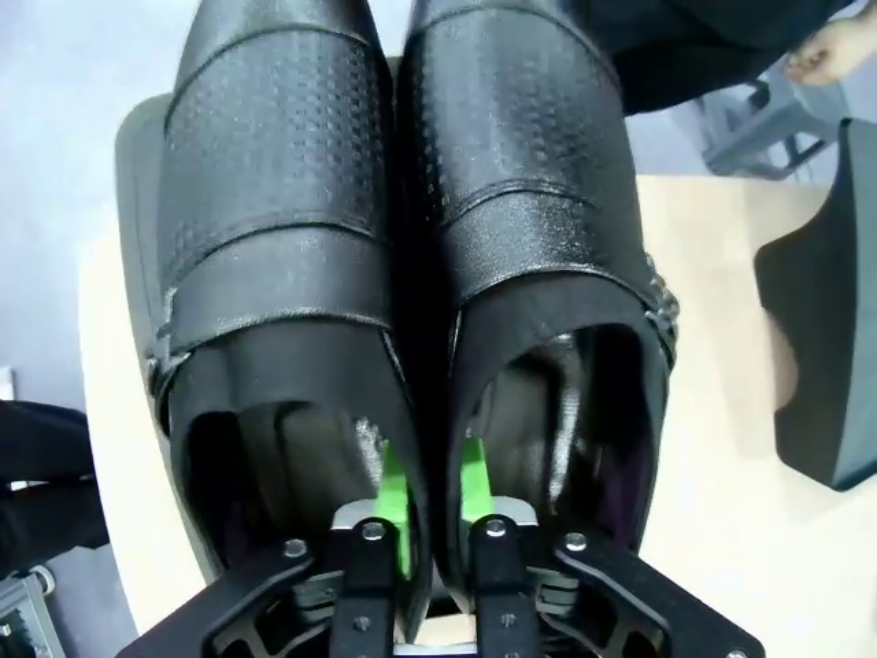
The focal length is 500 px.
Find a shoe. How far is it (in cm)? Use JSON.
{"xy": [491, 113], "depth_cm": 12.4}
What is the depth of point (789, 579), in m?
0.31
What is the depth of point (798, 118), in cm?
97.0
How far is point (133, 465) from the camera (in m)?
0.27
